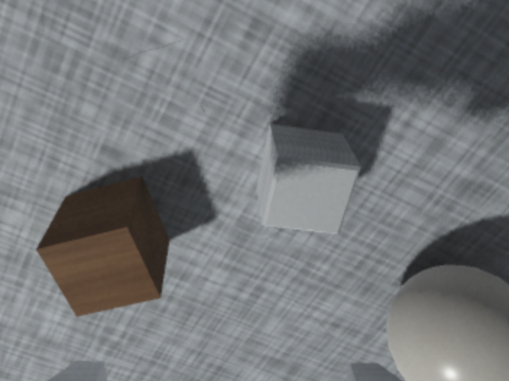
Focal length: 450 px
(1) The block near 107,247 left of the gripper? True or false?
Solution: true
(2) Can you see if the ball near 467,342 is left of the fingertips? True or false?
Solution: false
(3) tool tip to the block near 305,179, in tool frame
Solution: right 31 millimetres, up 21 millimetres, forward 67 millimetres
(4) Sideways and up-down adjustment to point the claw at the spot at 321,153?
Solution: right 38 millimetres, up 27 millimetres
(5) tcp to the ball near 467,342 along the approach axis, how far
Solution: ~45 millimetres
